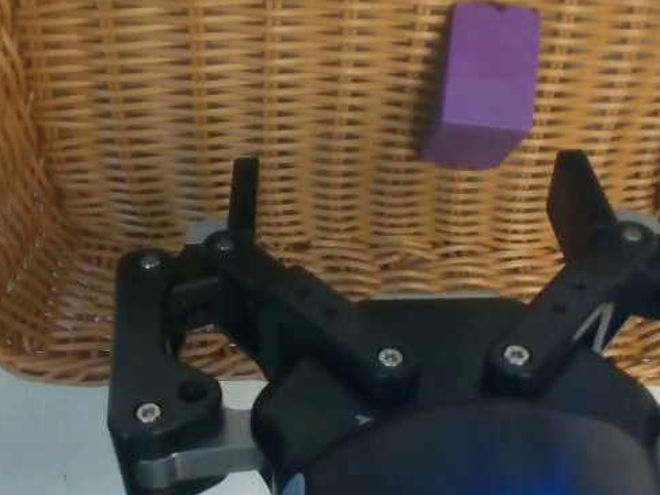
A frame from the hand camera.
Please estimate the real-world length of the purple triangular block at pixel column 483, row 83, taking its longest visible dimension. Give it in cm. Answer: approximately 6.0 cm
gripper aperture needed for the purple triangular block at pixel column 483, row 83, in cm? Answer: approximately 3.3 cm
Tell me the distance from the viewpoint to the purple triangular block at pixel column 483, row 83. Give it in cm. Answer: approximately 28.3 cm
